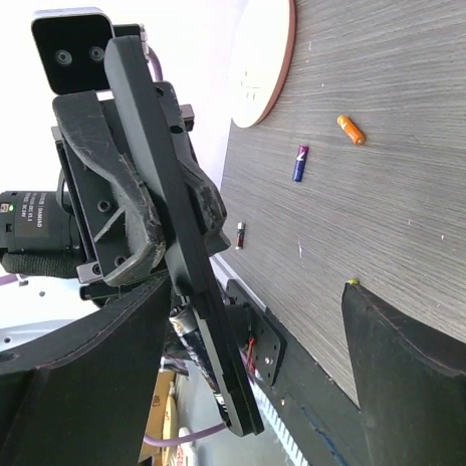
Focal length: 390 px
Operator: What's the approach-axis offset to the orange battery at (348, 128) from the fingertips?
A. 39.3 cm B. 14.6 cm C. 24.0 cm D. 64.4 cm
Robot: C
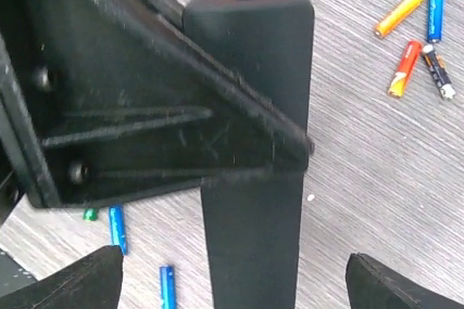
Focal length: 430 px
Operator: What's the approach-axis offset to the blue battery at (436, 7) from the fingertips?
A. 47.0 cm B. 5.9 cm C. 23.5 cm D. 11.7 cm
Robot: C
